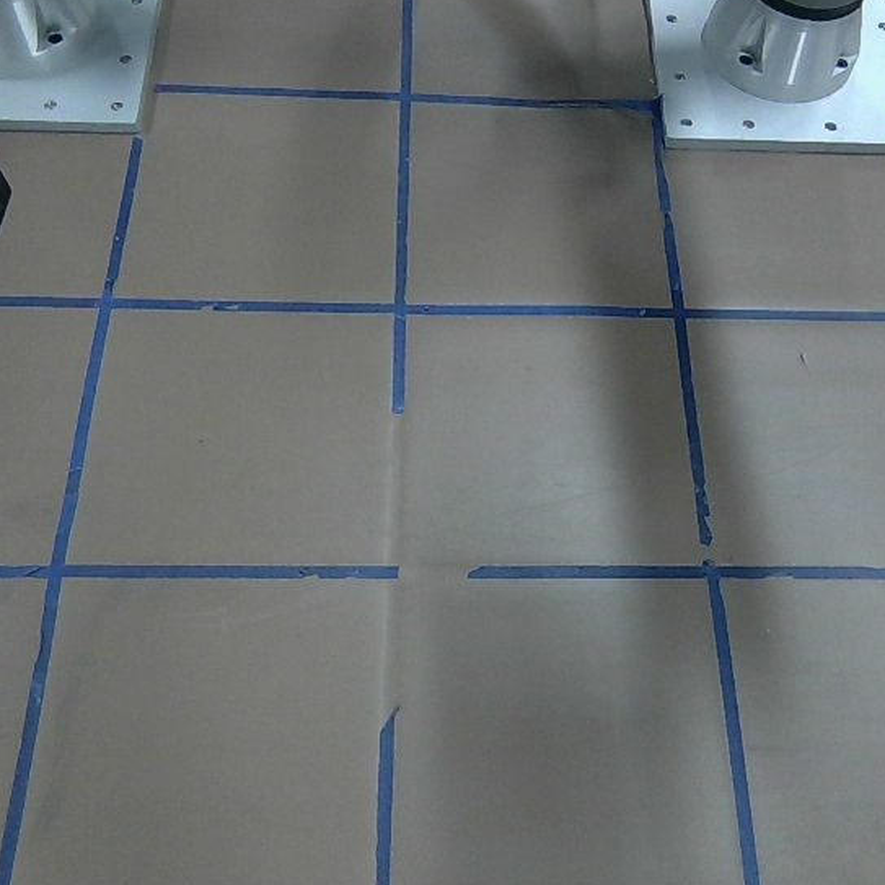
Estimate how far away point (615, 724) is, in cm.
80.3
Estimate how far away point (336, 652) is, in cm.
82.3
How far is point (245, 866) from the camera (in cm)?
74.6
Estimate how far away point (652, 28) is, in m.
1.14
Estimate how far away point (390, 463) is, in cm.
89.6
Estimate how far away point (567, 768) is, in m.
0.79
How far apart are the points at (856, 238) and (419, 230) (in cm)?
39.8
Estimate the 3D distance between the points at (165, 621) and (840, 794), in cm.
49.4
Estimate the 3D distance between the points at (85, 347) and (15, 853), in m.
0.40
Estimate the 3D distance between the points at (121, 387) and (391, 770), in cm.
37.8
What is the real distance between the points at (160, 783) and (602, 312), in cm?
51.0
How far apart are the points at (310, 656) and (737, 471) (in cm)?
36.2
